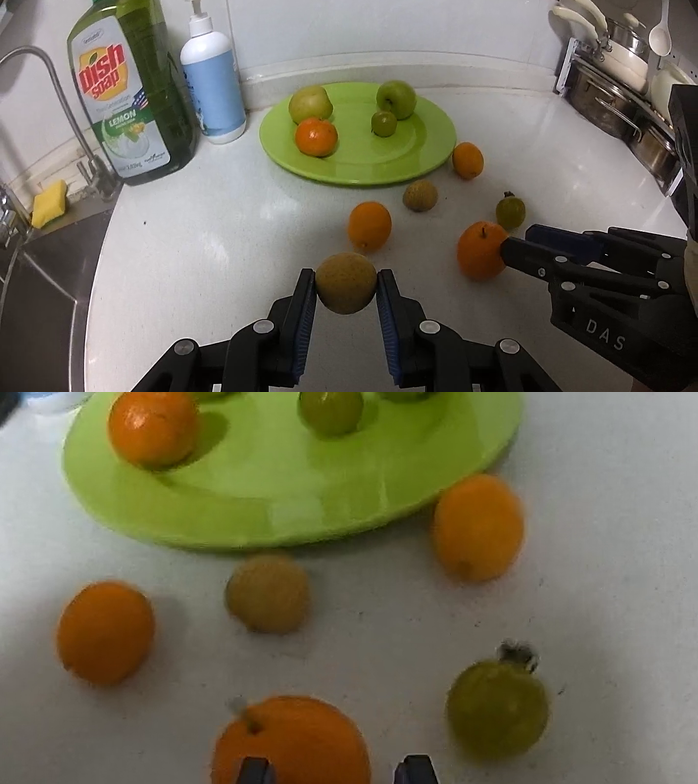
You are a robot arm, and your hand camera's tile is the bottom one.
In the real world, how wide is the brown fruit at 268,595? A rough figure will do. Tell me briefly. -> The brown fruit at 268,595: about 29 millimeters.
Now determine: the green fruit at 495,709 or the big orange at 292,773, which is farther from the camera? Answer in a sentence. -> The green fruit is more distant.
